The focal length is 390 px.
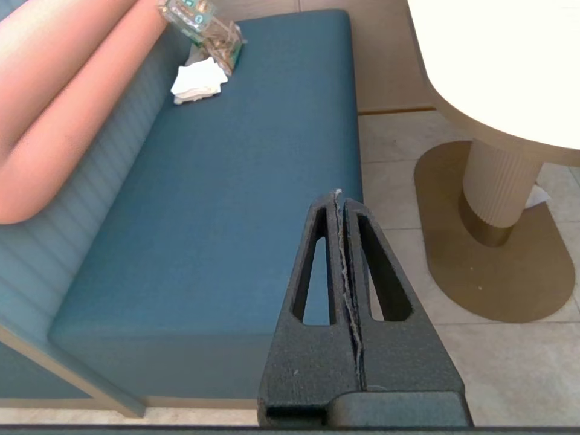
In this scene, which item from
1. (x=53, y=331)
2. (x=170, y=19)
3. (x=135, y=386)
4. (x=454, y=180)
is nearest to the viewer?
(x=53, y=331)

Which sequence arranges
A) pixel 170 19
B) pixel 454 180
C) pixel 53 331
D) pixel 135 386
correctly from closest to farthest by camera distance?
pixel 53 331 → pixel 135 386 → pixel 170 19 → pixel 454 180

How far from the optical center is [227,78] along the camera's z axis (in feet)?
3.541

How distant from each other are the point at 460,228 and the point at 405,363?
1.224 meters

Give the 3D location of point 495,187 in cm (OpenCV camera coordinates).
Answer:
(53.9, -7.8, 101.7)

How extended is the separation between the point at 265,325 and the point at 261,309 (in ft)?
0.089

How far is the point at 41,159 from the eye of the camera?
59.9cm

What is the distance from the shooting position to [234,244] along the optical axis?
675mm

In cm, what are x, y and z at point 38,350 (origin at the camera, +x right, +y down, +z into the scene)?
(-37.9, 20.2, 60.0)

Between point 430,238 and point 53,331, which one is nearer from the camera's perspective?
point 53,331

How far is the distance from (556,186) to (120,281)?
1.325 metres

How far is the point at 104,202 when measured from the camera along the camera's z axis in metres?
0.787

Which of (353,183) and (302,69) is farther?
(302,69)

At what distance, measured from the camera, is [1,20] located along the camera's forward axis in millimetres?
624

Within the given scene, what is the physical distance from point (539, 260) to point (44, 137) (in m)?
1.203

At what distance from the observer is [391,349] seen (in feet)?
0.263

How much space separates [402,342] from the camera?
0.267ft

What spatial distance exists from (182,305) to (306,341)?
0.556m

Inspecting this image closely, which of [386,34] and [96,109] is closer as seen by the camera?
[96,109]

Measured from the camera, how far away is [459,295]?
1.048 m

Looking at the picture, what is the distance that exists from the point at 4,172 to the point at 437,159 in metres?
1.265

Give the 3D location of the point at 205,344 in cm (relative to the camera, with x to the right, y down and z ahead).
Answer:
(-12.6, 19.1, 59.3)

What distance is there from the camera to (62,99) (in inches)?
26.35
